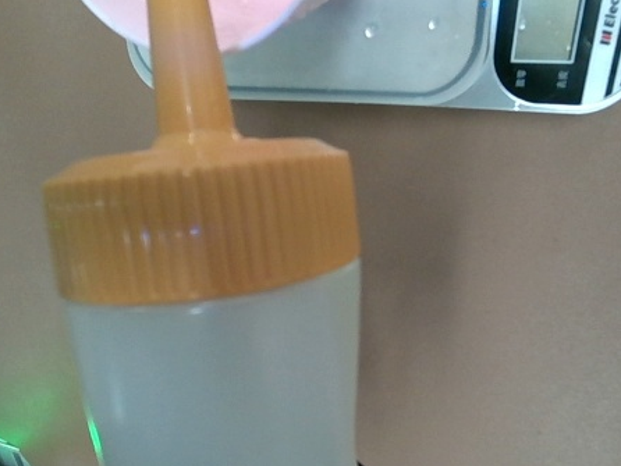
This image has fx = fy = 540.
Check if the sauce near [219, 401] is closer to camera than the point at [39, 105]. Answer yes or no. Yes
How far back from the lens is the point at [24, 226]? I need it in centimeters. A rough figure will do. 35 cm
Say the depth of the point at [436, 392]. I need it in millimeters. 293 mm
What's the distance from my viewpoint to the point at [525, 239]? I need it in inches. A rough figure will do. 10 in
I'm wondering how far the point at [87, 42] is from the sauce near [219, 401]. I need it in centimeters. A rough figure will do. 25 cm
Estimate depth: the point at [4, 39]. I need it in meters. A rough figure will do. 0.29 m
